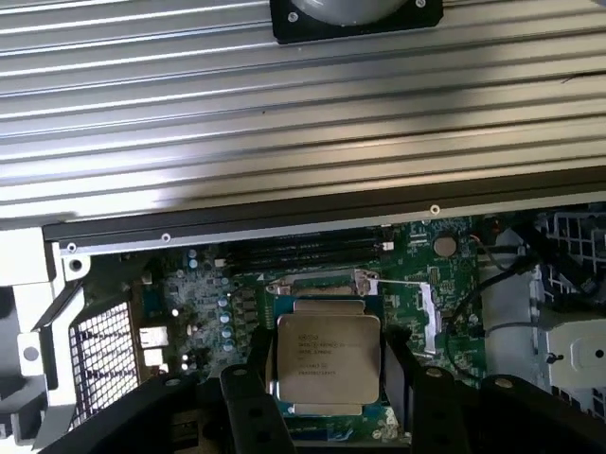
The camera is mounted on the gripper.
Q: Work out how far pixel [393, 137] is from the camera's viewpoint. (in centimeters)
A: 36.0 cm
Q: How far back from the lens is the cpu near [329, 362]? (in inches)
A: 5.5 in
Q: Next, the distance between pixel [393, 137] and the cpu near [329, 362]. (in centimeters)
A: 27.3 cm
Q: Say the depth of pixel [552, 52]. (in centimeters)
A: 35.2 cm
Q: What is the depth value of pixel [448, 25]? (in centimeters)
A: 35.2 cm
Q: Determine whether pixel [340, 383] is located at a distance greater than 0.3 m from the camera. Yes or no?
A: no
